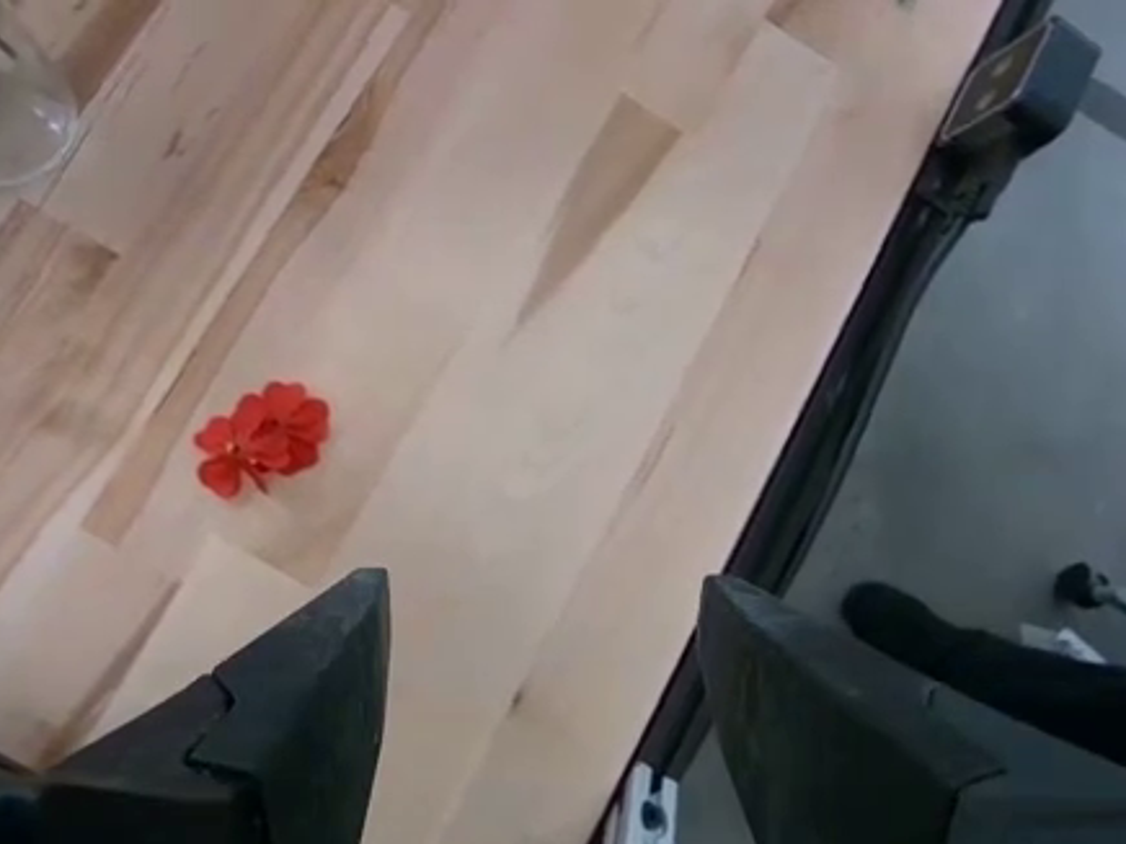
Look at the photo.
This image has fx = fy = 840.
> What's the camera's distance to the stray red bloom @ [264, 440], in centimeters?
about 32 centimeters
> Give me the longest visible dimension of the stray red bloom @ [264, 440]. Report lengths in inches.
about 2 inches
